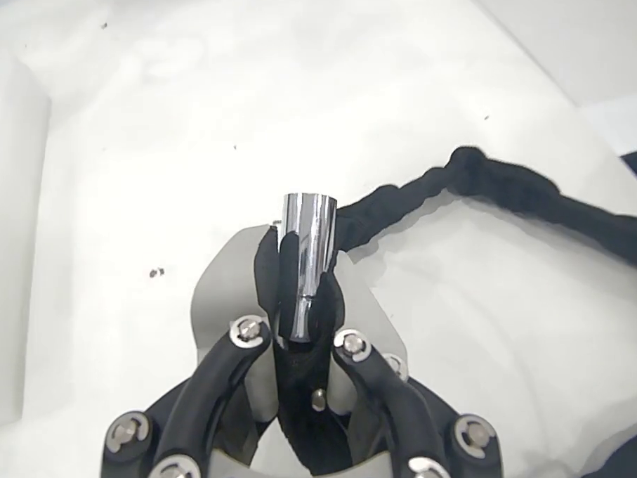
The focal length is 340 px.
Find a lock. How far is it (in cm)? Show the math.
Pixel: (311, 228)
Opposite edges: (299, 341), (310, 193)
Apparent size = sqrt((310 - 299)^2 + (341 - 193)^2) = 148 px
True size ≈ 5.3 cm
Depth = focal length * true size / apparent size = 340 * 5.3 / 148 = 12.2 cm
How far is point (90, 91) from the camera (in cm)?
30.6
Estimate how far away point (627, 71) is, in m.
1.070
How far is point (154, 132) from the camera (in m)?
0.263
